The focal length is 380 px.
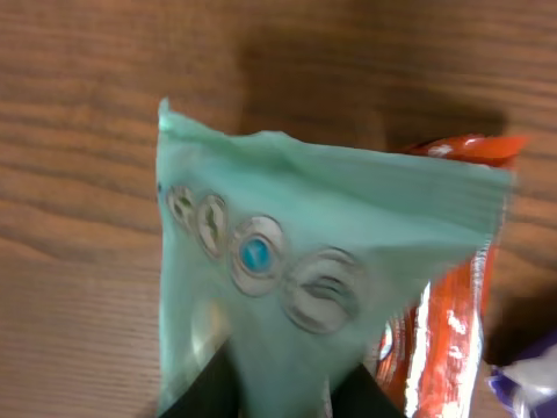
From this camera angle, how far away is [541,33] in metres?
0.15

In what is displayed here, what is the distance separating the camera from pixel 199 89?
162 millimetres

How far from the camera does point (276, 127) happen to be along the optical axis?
6.40 inches

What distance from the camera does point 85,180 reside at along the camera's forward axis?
6.61 inches

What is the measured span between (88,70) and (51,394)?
152 mm

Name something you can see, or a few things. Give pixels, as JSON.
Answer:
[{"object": "pale green packet", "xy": [313, 267]}]

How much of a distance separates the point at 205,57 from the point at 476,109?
11.8 cm

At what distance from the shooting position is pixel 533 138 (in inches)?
6.31

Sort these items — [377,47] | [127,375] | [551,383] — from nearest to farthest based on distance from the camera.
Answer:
[551,383]
[377,47]
[127,375]

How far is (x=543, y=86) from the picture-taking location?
0.517ft

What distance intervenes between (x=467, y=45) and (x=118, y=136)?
0.505ft

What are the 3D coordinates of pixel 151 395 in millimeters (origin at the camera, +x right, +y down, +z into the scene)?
(-61, 89, 179)

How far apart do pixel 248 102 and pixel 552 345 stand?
16.1 centimetres

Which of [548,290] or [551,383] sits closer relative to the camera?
[551,383]

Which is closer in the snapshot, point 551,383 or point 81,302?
point 551,383

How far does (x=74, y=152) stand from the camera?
16.7cm

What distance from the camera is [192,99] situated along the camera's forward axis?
0.16 metres

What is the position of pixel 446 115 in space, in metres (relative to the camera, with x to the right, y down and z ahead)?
(0.072, -0.040, 0.160)
